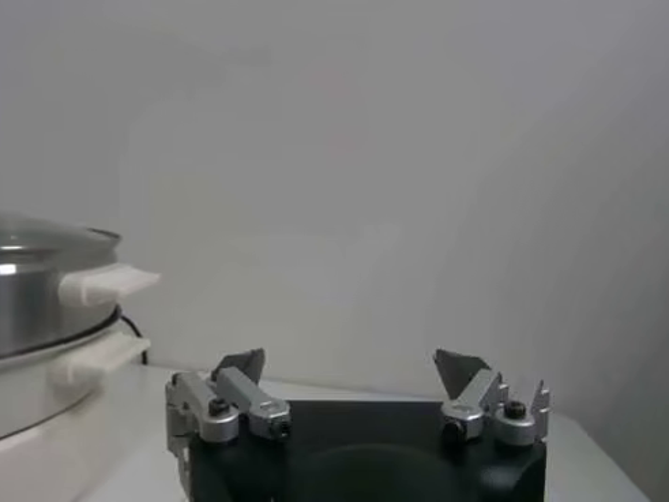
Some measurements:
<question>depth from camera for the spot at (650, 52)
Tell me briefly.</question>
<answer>Roughly 55.8 centimeters.</answer>
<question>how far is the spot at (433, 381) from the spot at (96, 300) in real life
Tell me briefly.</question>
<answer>About 46.7 centimeters apart.</answer>
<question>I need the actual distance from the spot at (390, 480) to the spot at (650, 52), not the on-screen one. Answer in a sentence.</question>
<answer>It comes to 65.7 centimeters.</answer>
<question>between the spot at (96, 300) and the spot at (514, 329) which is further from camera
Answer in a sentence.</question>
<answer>My answer is the spot at (514, 329).</answer>
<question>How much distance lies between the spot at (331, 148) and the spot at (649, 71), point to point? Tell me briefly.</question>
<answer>Close to 41.3 centimeters.</answer>
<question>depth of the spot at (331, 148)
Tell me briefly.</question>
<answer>About 62.5 centimeters from the camera.</answer>
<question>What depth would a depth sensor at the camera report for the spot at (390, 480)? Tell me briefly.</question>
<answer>Depth: 12.3 centimeters.</answer>
